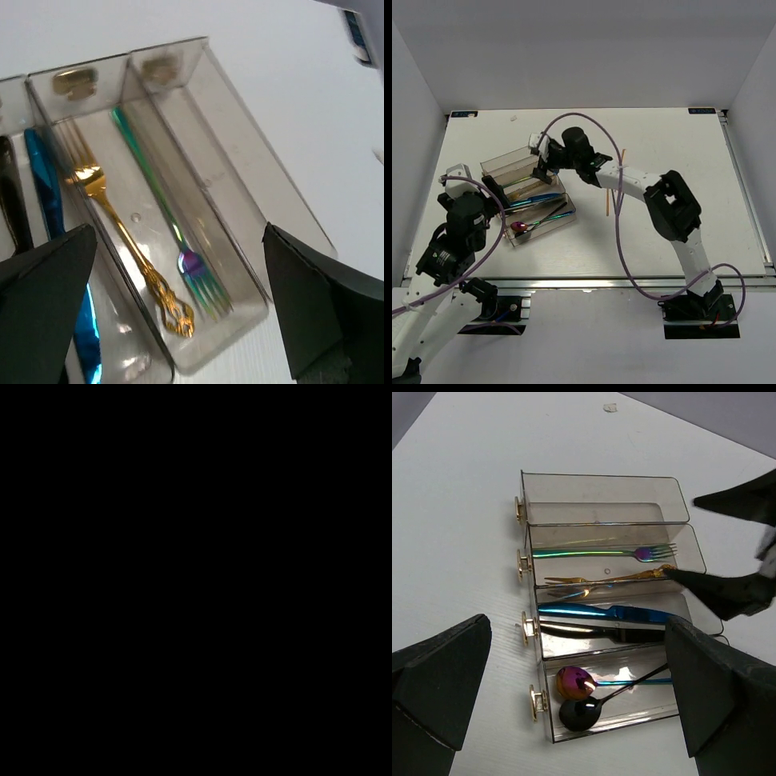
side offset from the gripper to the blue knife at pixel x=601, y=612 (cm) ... 2 to the right
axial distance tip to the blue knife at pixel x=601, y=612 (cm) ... 16
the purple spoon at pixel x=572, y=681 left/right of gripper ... left
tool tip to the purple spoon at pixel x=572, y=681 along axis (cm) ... 6
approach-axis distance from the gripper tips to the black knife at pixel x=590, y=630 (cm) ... 13
